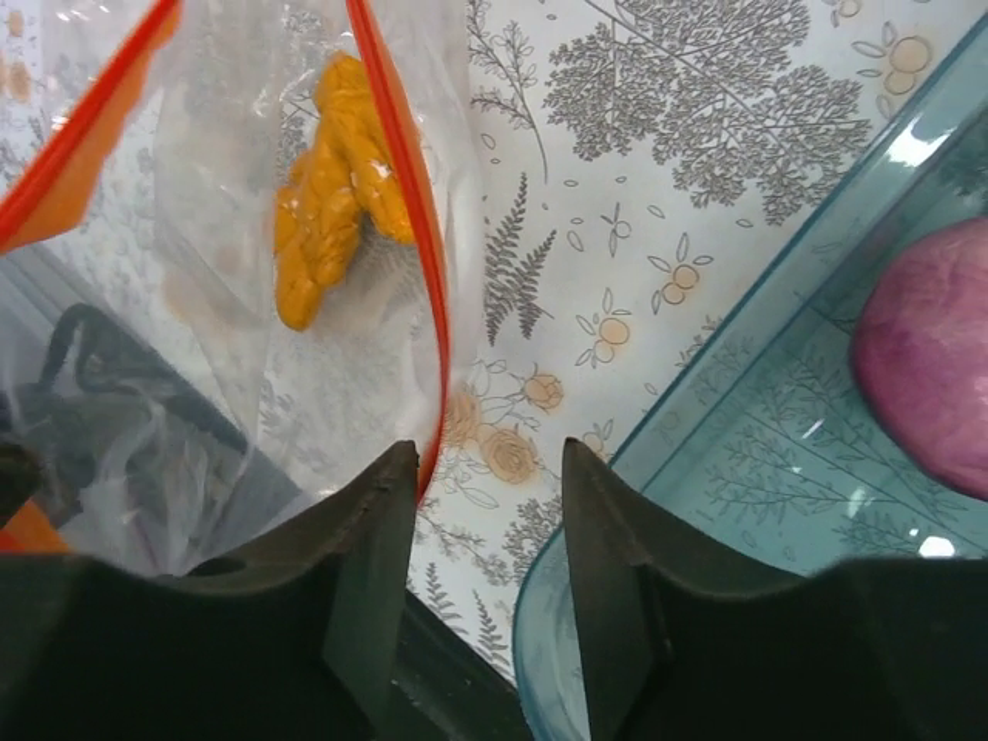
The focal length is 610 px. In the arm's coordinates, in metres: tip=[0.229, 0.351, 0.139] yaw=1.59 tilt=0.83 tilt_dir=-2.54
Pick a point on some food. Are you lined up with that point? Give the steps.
Food: at (920, 335)
Going straight down, the gripper lands at: (644, 370)
Error right in the picture ≈ 0.090 m
Error up in the picture ≈ 0.028 m
Picture right, in the arm's axes = (cos(yaw), sin(yaw)) = (cos(1.59), sin(1.59)) = (-0.019, 1.000)
Picture up, in the arm's axes = (-sin(yaw), cos(yaw)) = (-1.000, -0.019)
Move = error right × picture right + error up × picture up = 0.090 × (-0.019, 1.000) + 0.028 × (-1.000, -0.019) = (-0.030, 0.089) m
Goal = tip + move = (0.229, 0.351) + (-0.030, 0.089) = (0.199, 0.440) m
Length of the move = √((-0.030)² + 0.089²) = 0.094 m
Lined up (within 0.02 m)? 0.094 ≥ 0.02, so no
